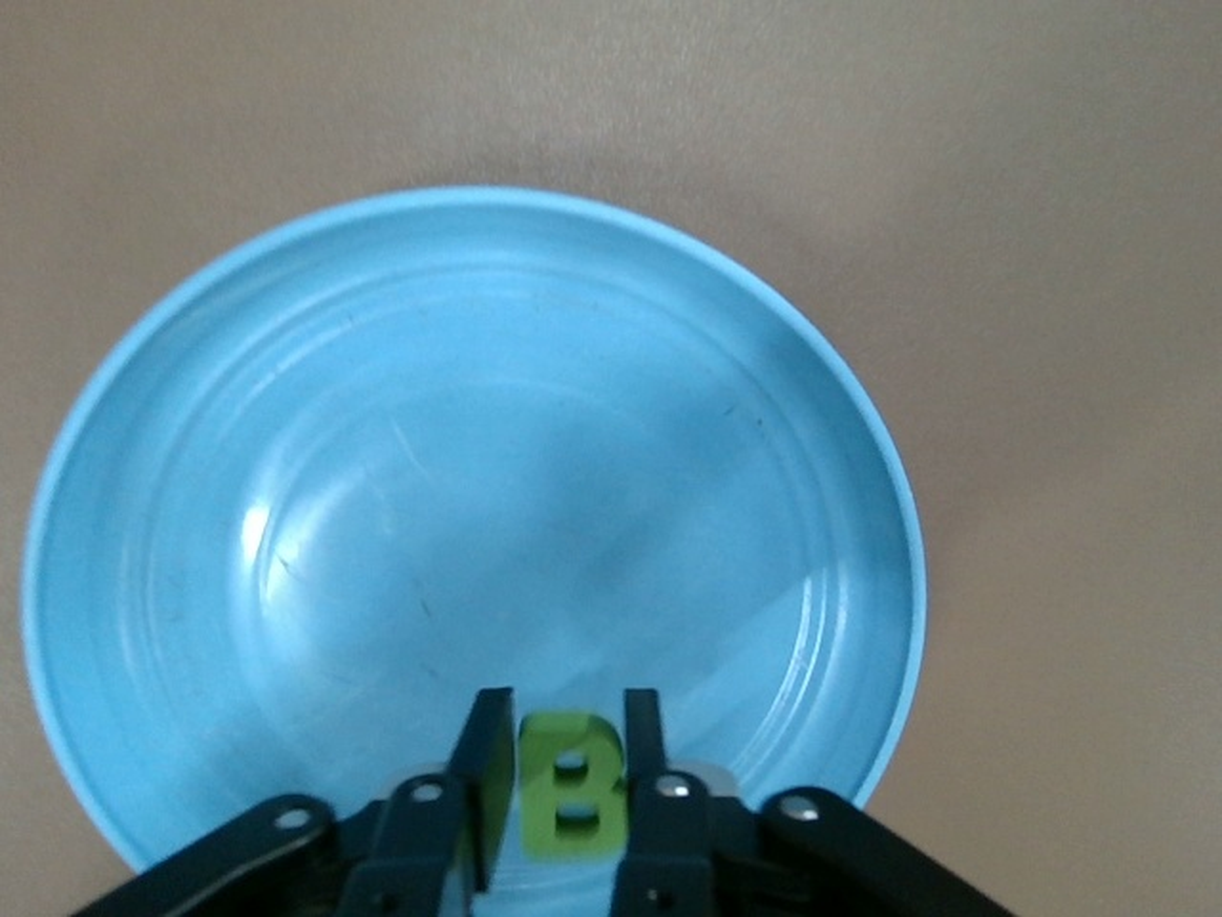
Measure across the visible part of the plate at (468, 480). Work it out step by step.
True size ~ 18.5 cm
Edge pixels: (27, 551), (904, 476)
Size in the image = sqrt((904 - 27)**2 + (551 - 476)**2) = 880 px
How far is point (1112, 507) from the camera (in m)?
0.20
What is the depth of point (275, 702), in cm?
18.3
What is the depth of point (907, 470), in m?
0.19
